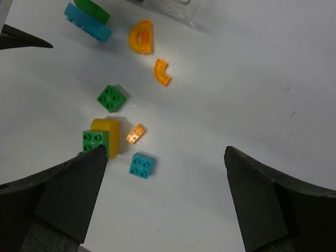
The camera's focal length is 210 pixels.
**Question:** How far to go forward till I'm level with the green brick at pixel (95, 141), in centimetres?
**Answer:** 8.5 centimetres or so.

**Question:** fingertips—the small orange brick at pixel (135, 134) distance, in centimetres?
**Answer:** 18.9 centimetres.

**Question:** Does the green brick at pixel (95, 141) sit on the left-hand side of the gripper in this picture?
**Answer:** Yes

